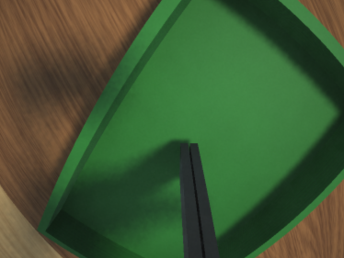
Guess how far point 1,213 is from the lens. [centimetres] 18.9
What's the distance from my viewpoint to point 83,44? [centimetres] 11.9
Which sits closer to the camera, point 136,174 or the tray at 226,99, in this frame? tray at 226,99
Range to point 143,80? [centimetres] 12.1
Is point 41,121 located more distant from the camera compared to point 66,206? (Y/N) N
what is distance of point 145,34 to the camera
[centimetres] 8.6
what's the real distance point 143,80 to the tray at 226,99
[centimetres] 4.6
